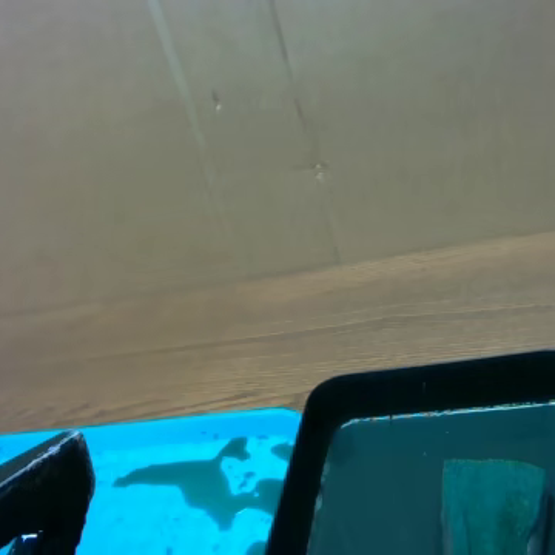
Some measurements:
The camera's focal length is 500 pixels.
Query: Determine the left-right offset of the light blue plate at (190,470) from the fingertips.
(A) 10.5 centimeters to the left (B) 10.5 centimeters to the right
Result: A
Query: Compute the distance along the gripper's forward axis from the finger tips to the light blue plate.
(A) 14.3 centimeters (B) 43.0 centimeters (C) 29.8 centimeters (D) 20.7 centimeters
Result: D
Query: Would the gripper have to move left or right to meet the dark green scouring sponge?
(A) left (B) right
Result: B
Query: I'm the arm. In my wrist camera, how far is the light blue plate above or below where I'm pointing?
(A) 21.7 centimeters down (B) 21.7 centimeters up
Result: A
